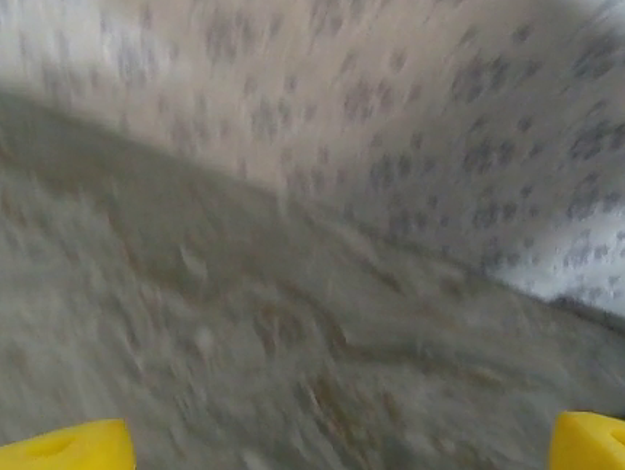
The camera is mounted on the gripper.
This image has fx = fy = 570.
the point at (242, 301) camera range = 51.2 centimeters.
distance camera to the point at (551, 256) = 58.9 centimeters.
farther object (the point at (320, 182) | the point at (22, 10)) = The point at (320, 182).
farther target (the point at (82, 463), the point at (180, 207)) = The point at (180, 207).
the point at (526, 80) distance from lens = 40.5 centimeters.
